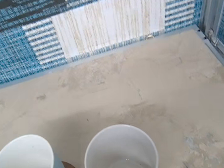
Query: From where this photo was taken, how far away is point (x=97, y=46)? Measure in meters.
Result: 0.547 meters
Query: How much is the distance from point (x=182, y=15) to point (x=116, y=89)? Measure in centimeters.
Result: 24.7 centimeters
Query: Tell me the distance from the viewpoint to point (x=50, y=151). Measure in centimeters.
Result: 24.4 centimeters
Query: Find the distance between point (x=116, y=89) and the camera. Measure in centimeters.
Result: 44.3 centimeters
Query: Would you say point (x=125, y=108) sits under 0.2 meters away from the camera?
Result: no
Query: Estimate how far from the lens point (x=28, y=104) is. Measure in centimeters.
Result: 45.2 centimeters
